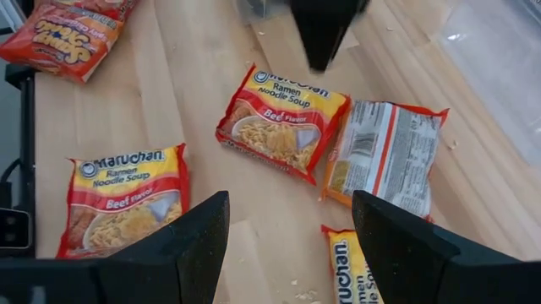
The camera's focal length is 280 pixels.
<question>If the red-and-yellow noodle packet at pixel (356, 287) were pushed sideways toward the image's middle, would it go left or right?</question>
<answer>Left.</answer>
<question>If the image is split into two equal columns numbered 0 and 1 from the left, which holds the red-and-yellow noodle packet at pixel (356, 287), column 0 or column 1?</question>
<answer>Column 1.</answer>
